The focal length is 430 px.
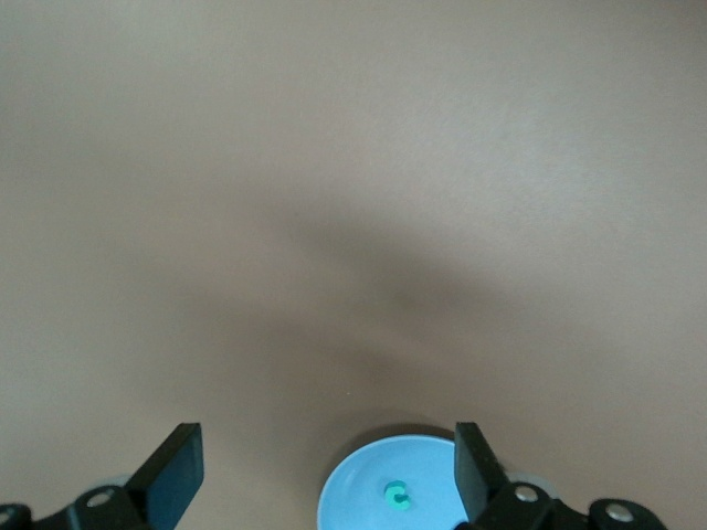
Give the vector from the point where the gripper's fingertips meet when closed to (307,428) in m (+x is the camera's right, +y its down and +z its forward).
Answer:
(-0.038, 0.093, 0.253)

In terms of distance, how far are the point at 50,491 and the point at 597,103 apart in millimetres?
697

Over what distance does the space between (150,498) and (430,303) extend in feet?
0.93

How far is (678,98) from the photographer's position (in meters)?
0.30

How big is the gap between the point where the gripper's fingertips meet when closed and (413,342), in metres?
0.22

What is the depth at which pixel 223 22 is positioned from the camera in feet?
1.20

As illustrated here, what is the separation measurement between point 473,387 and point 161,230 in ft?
1.07

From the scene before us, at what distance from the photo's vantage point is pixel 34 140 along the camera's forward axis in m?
0.43

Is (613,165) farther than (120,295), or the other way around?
(120,295)

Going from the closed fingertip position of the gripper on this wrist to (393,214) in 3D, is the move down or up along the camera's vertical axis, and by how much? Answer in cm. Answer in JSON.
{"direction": "up", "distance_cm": 10.9}

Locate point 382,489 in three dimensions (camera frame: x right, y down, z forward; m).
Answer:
(0.025, 0.209, 0.405)

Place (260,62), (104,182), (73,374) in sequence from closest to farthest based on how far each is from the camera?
(260,62) < (104,182) < (73,374)

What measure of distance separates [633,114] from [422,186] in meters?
0.16

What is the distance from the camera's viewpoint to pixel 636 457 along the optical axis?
1.162 feet

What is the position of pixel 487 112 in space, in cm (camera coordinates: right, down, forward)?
(10.2, -12.4, 33.4)

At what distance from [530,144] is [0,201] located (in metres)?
0.53

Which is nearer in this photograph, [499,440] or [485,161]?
[485,161]

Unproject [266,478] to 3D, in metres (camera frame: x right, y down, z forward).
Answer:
(-0.093, 0.215, 0.437)

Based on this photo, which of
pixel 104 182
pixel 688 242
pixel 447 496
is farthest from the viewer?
pixel 104 182

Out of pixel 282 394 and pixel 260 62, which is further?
pixel 282 394

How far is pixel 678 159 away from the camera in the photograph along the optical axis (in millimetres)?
311

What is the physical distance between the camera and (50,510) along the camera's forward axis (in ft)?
1.68

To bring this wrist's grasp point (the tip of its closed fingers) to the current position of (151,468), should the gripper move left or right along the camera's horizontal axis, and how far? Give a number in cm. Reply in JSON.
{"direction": "left", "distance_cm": 4.7}

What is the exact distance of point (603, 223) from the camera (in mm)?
329

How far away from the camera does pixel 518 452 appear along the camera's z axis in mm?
376

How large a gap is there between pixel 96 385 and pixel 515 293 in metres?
0.45

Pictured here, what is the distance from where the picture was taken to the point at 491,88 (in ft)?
1.08
